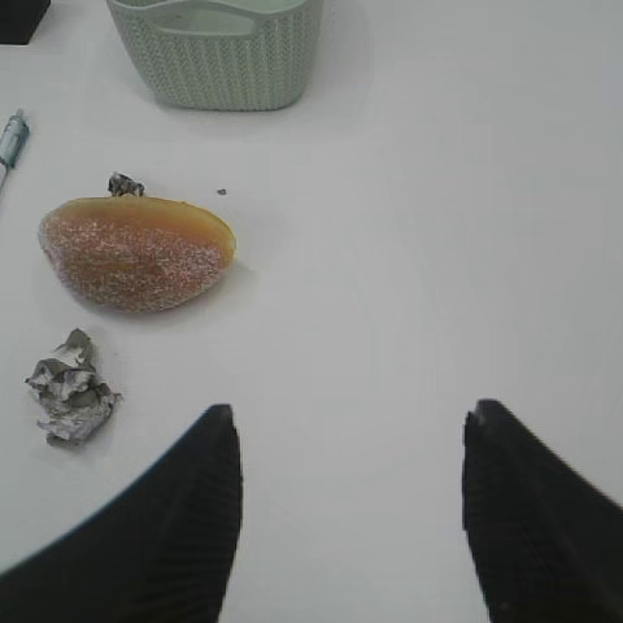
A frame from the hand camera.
- Suppose the basket located at (216, 52) gets flicked horizontally so it crosses the whole picture before leaving. Does it go left or right?
- right
- Which direction, right or left, do you sweep the bread located at (135, 251) to get it closer to the gripper, as the camera sees it?
- right
- Should a stitched panorama frame go on the right or left edge to reveal more space on the bread located at (135, 251)'s side of the gripper?
- left
